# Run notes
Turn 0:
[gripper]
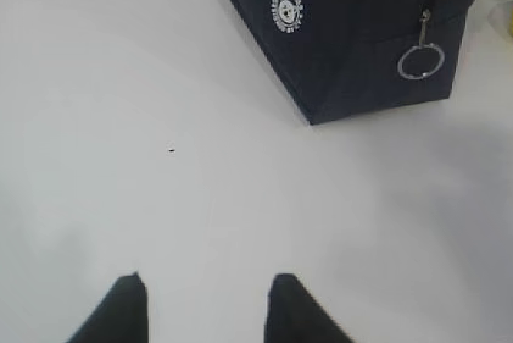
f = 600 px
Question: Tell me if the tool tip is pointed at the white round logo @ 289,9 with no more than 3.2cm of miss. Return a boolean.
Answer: False

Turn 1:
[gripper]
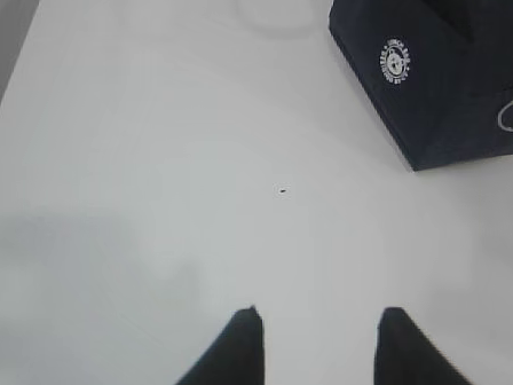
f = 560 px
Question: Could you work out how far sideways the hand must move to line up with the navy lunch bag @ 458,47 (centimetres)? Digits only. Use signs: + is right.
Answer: 9.5

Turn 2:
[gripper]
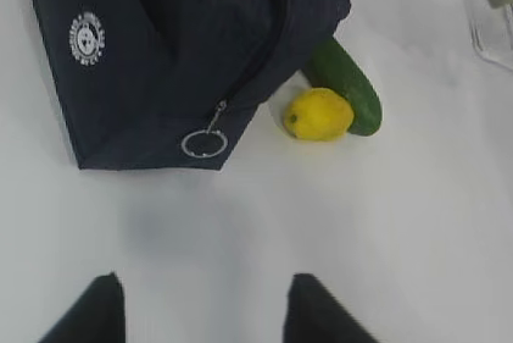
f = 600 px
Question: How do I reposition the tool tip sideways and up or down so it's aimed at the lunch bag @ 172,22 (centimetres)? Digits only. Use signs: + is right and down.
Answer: -1.7, -2.7

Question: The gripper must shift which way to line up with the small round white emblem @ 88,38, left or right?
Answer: left

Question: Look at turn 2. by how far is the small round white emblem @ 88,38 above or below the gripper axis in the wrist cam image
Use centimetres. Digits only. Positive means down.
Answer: -0.8

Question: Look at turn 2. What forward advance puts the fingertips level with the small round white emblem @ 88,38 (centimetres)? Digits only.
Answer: 30.0

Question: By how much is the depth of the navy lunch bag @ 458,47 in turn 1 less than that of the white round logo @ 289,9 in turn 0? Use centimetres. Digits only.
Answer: 7.0

